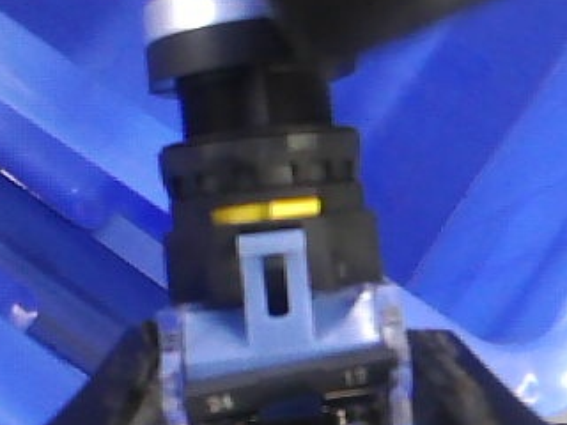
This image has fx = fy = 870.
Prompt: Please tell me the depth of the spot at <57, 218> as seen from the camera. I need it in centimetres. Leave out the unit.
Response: 33.7

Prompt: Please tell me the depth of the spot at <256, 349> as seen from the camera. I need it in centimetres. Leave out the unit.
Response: 11.5

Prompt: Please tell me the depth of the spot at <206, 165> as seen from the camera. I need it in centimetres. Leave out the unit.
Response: 11.7

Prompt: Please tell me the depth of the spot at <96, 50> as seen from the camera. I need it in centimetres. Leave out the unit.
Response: 35.0

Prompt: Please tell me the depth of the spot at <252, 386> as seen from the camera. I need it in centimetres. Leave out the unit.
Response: 11.5

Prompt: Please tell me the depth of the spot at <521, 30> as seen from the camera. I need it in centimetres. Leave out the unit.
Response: 38.5

